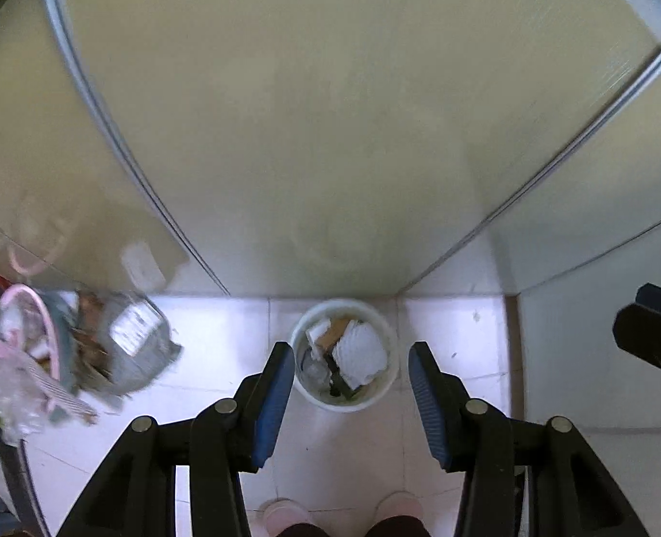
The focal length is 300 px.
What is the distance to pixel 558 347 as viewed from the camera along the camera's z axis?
500 mm

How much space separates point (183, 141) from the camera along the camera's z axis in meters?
0.175

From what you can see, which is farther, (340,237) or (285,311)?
(285,311)

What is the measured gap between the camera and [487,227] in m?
0.313

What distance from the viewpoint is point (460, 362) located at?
0.658m

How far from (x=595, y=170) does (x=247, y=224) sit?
1.170 feet

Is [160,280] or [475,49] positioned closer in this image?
[475,49]

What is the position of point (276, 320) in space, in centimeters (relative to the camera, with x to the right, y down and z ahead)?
(-12.1, 11.6, 64.4)

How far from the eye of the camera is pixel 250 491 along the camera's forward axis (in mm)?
508

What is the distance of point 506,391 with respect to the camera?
64.2 cm

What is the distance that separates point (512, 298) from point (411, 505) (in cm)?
61.7

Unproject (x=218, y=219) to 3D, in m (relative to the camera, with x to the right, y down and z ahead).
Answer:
(-0.116, -0.050, 0.290)

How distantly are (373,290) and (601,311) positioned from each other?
19.10 inches

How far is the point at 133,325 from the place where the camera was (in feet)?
1.750

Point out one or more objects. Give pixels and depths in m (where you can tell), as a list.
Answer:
- white label (135,346): 0.521 m
- clear plastic cup (314,371)
- white foam net sleeve (359,356)
- white round bin (347,406): 0.449 m

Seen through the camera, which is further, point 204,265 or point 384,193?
point 204,265

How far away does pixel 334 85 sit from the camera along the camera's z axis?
0.142 metres

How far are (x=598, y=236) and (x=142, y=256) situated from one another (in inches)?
27.29
